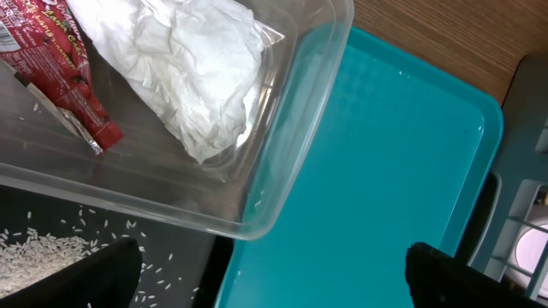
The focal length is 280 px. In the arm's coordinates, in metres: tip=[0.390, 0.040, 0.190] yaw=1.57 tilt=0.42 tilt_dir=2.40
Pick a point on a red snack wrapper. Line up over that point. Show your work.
Red snack wrapper: at (43, 50)
Going straight down, the gripper lands at: (219, 160)
Error right in the image: about -0.124 m
Error up in the image: about 0.089 m
Image right, in the arm's axes = (cos(yaw), sin(yaw)) = (cos(1.57), sin(1.57)) = (0.001, 1.000)
Image up, in the arm's axes = (-sin(yaw), cos(yaw)) = (-1.000, 0.001)
Move = error right * image right + error up * image up = -0.124 * (0.001, 1.000) + 0.089 * (-1.000, 0.001) = (-0.089, -0.124) m
New position = tip + move = (0.390, 0.040) + (-0.089, -0.124) = (0.301, -0.084) m
Length of the move = sqrt((-0.089)^2 + (-0.124)^2) = 0.153 m
Already lined up (within 0.02 m)? 0.153 >= 0.02, so no
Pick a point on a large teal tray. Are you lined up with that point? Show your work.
Large teal tray: at (383, 196)
Going straight down, the gripper lands at: (219, 160)
Error right in the image: about 0.198 m
Error up in the image: about -0.054 m
Image right, in the arm's axes = (cos(yaw), sin(yaw)) = (cos(1.57), sin(1.57)) = (0.001, 1.000)
Image up, in the arm's axes = (-sin(yaw), cos(yaw)) = (-1.000, 0.001)
Move = error right * image right + error up * image up = 0.198 * (0.001, 1.000) + (-0.054) * (-1.000, 0.001) = (0.054, 0.198) m
New position = tip + move = (0.390, 0.040) + (0.054, 0.198) = (0.444, 0.238) m
Length of the move = sqrt(0.054^2 + 0.198^2) = 0.205 m
Lined up (within 0.02 m)? 0.205 >= 0.02, so no
